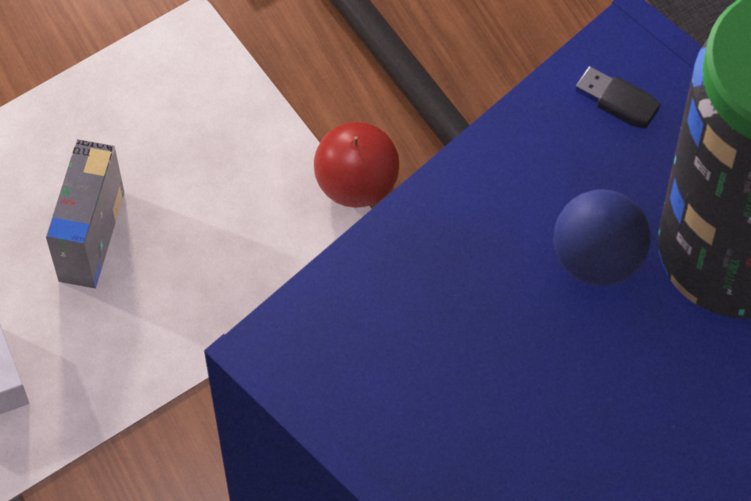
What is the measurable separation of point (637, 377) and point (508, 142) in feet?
0.40

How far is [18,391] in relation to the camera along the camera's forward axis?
5.217 feet

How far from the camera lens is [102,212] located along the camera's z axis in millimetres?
1633

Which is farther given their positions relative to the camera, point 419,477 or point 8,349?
point 8,349

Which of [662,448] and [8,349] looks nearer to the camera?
[662,448]

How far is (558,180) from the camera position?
0.97 meters

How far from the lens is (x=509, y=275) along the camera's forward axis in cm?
95.2

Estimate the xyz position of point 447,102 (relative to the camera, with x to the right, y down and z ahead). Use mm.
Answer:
(54, -111, 1703)

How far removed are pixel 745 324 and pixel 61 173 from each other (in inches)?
33.79

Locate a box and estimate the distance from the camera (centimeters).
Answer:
(85, 214), 160.5 centimeters

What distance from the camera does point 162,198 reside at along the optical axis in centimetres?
169.1

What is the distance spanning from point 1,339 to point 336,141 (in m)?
0.28

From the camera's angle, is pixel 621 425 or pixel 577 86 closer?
pixel 621 425

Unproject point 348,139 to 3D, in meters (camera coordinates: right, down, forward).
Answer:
(-0.020, -0.080, 1.646)

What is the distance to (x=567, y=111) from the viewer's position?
0.99 metres

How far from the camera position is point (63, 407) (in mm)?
1612

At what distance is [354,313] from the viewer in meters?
0.94
